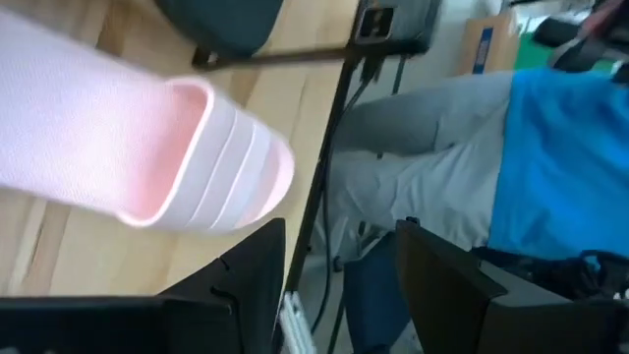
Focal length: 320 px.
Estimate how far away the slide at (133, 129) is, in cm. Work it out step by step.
True size: about 9.0 cm
Endpoints: (105, 212), (153, 75)
Size in the image = sqrt((153 - 105)^2 + (212 - 75)^2) = 145 px
Depth = focal length * true size / size in the image = 320 * 9.0 / 145 = 19.9 cm
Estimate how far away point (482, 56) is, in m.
2.36
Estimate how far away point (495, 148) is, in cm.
61.2
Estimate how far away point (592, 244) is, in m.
0.51
